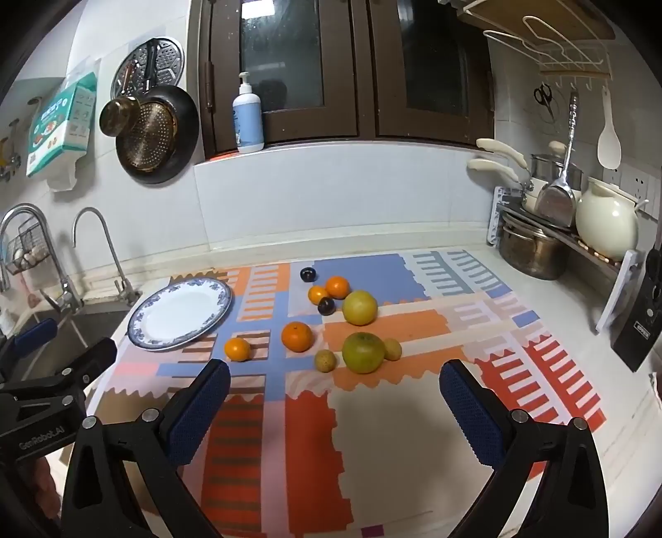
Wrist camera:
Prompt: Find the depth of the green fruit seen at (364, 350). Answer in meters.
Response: 0.274 m or so.

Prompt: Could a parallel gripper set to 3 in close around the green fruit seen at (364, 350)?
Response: yes

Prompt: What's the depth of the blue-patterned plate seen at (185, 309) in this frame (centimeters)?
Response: Approximately 41.6 cm.

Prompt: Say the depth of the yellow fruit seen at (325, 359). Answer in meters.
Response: I'd say 0.290 m.

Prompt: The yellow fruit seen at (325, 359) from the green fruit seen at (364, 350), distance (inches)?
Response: 1.9 in

